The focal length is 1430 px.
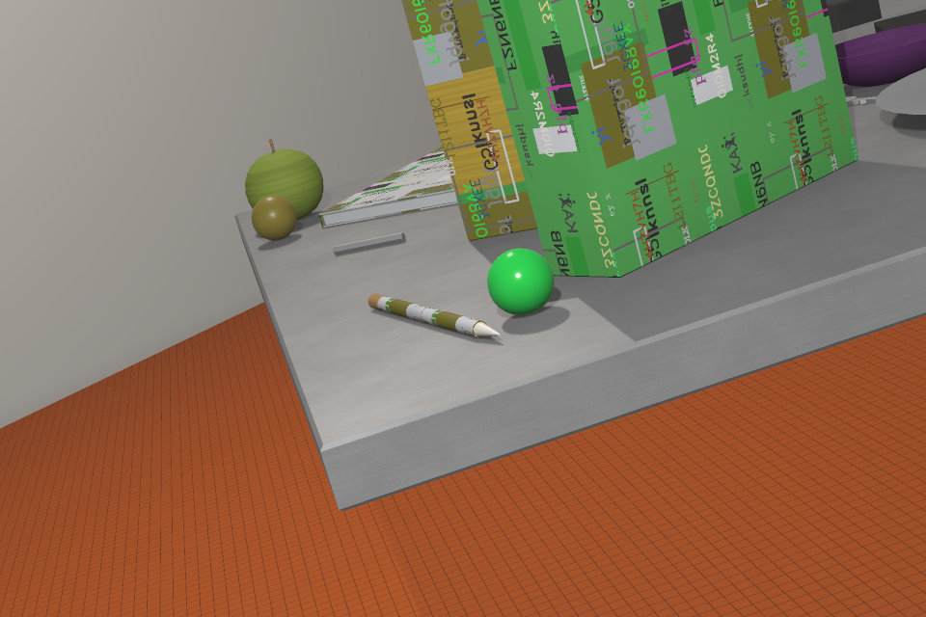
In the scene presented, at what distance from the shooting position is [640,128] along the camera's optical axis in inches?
27.77

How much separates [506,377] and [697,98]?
215 mm

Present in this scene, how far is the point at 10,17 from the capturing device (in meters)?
3.819

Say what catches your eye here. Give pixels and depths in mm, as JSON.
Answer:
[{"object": "ball", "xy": [520, 281], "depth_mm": 665}]

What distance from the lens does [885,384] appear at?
2.395m

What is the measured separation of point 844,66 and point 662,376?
19.15 inches

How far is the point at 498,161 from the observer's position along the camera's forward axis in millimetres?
861

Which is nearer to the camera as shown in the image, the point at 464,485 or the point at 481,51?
the point at 481,51

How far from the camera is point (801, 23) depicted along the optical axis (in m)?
0.775

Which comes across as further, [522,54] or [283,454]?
[283,454]

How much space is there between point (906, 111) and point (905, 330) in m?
1.879

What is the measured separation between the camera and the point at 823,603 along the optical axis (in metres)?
1.766

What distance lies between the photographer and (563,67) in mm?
678

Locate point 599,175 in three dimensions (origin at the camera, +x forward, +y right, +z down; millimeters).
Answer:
(690, 66, -64)

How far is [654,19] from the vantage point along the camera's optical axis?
0.709m

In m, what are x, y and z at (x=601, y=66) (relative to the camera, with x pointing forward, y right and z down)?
(0.689, 0.067, -0.117)

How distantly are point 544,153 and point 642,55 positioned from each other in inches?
2.69

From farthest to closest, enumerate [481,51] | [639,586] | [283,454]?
[283,454]
[639,586]
[481,51]
